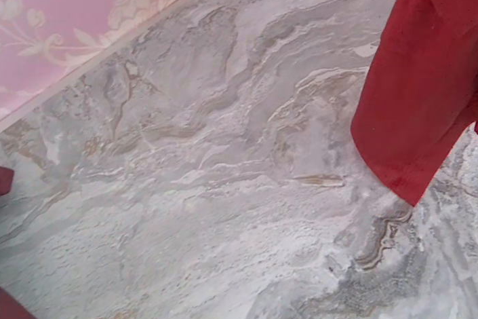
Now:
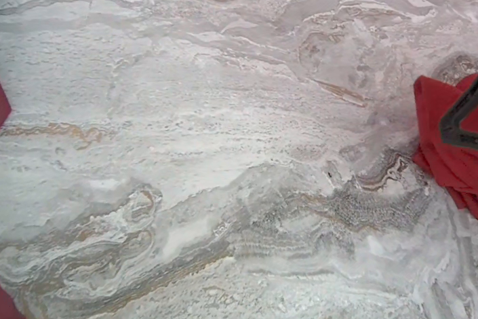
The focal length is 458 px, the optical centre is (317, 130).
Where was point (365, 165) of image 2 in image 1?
[360, 244]
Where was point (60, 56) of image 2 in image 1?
[71, 256]
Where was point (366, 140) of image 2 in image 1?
[354, 219]
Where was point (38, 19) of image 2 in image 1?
[42, 228]
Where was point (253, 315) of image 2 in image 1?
out of view
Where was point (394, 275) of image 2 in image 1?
out of view
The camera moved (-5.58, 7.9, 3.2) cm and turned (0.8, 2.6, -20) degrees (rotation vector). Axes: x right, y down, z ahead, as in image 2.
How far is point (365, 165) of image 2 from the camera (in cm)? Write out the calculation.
In image 1: (360, 244)
Lens distortion: small, but non-square pixels can throw off triangulation
Depth ≈ 38.0 cm
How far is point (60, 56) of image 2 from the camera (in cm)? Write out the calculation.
In image 1: (71, 256)
Lens distortion: small, but non-square pixels can throw off triangulation
Depth ≈ 35.8 cm
